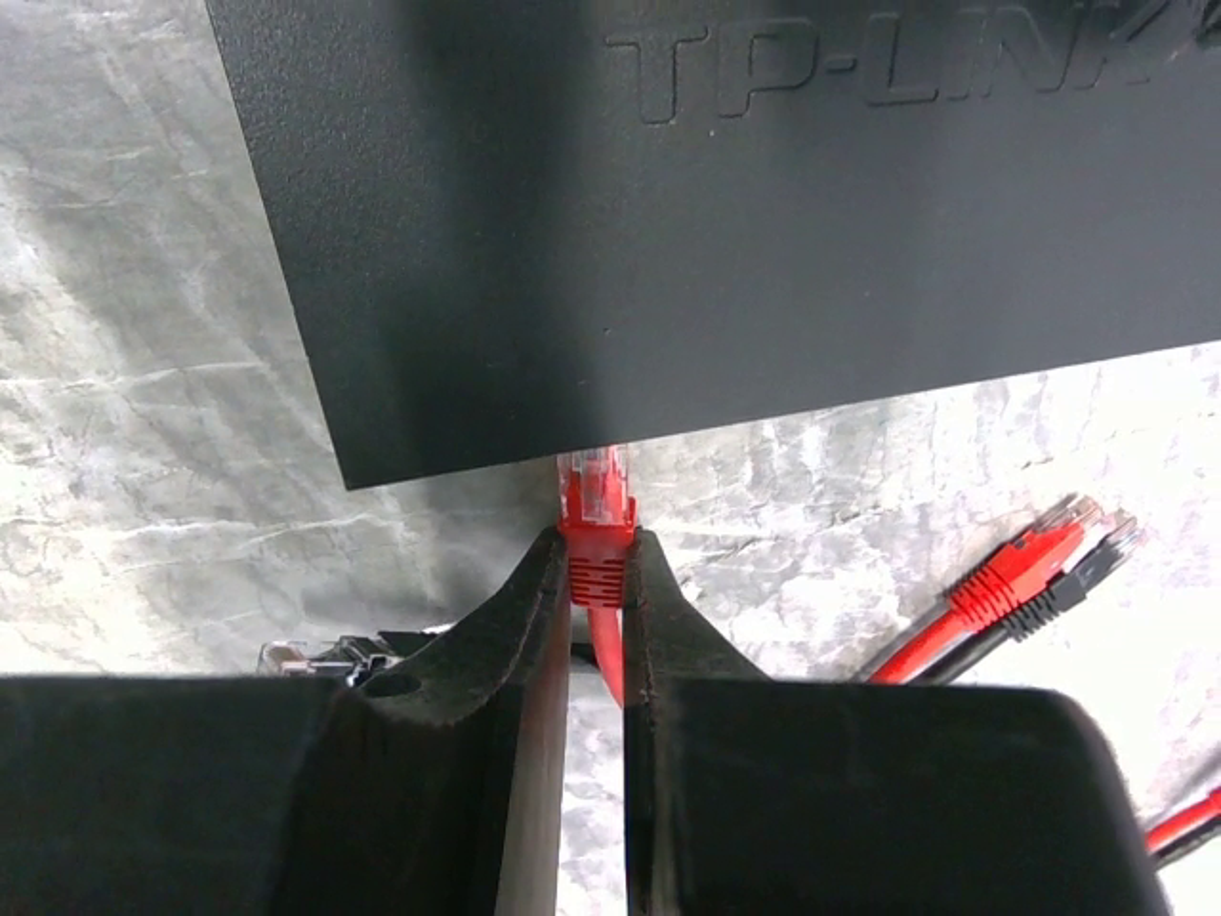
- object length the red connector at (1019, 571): 3 inches
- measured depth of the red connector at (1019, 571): 7 inches
